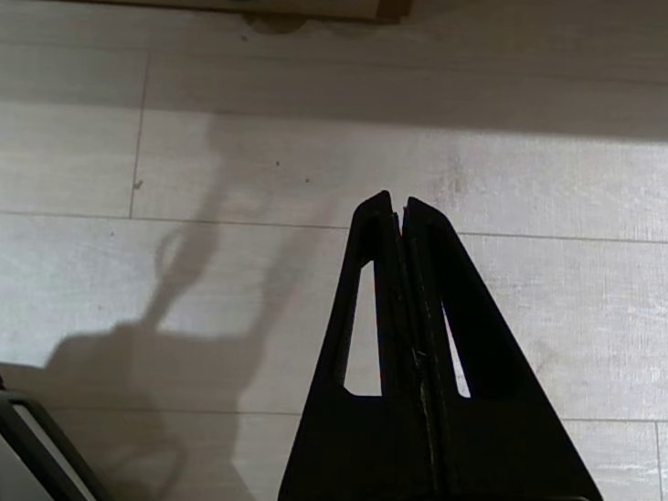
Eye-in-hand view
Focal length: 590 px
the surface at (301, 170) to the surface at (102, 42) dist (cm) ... 27
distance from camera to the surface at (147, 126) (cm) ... 66
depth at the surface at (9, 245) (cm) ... 63
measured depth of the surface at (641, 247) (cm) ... 66
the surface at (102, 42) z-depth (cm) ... 67
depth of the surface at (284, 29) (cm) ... 68
